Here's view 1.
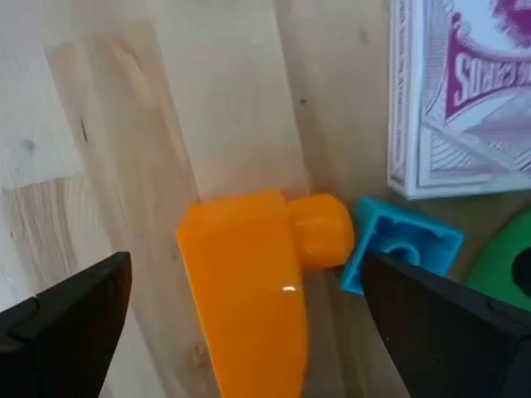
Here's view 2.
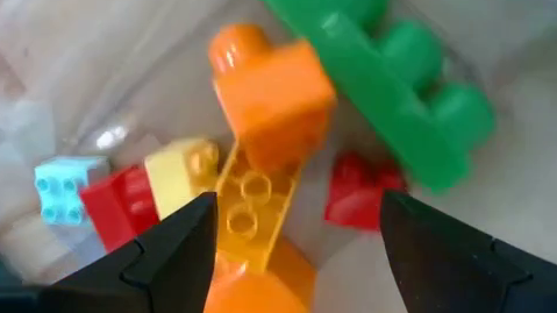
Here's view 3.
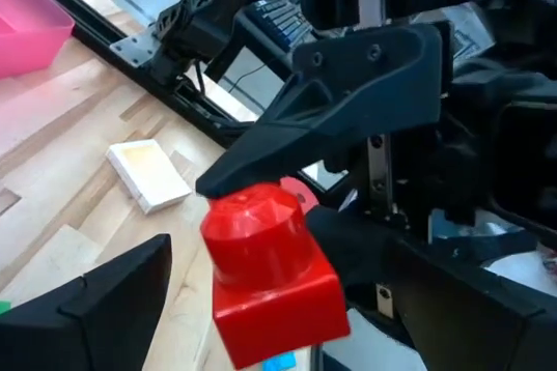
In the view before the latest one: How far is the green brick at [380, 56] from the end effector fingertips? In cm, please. approximately 6 cm
